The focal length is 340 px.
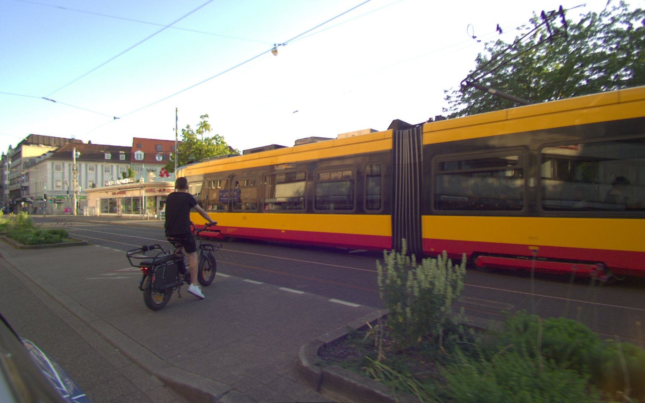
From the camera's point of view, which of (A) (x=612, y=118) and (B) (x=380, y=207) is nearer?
(A) (x=612, y=118)

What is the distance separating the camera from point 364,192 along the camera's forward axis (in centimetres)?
1034

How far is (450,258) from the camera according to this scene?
853cm

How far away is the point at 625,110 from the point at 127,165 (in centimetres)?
8492

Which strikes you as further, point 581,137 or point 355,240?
point 355,240

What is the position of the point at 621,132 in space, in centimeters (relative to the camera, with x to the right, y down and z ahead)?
(494, -107, 544)

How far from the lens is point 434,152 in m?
7.64

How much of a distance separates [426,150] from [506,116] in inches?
69.0

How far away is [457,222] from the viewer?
7081 millimetres

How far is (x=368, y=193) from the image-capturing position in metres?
10.3

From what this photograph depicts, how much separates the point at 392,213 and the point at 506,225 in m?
2.46

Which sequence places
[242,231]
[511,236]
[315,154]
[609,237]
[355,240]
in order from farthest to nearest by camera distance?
1. [242,231]
2. [315,154]
3. [355,240]
4. [511,236]
5. [609,237]

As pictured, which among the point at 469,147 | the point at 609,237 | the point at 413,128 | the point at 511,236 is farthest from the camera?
the point at 413,128

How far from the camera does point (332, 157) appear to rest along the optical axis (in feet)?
31.3

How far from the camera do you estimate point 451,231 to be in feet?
23.6

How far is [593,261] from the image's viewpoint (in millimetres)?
5583

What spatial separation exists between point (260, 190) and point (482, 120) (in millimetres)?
7993

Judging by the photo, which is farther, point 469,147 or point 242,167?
point 242,167

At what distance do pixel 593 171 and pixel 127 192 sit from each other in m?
44.5

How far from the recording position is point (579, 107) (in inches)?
229

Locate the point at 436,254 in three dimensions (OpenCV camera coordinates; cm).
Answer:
(273, 121, 772)

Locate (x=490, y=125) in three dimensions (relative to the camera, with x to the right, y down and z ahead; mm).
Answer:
(3487, -1469, 6769)

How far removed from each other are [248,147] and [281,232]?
12.4ft
